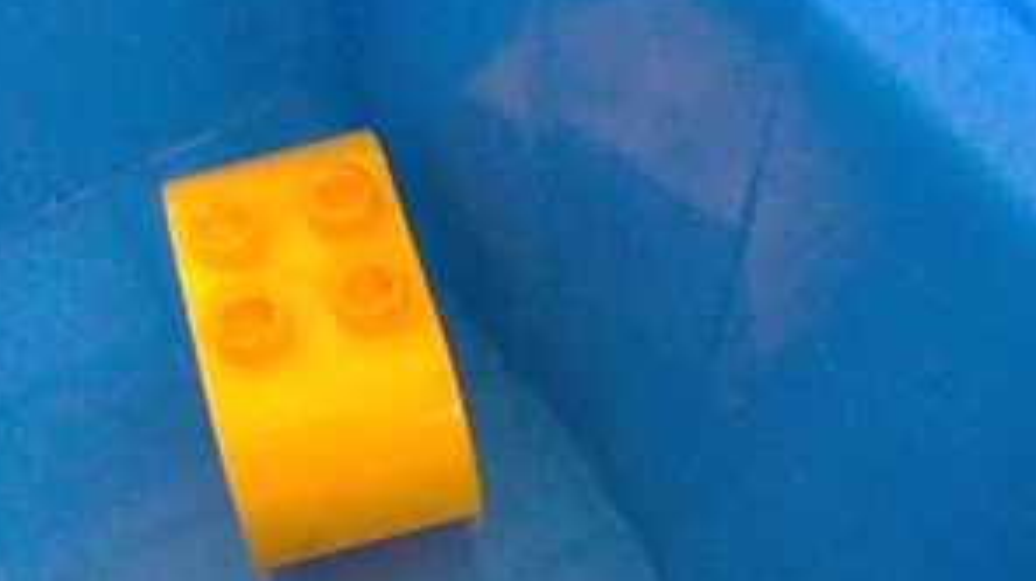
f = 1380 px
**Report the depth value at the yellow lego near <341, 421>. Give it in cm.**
17.6 cm

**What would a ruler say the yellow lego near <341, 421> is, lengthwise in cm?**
5.7 cm

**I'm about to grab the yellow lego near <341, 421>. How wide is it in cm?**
3.1 cm

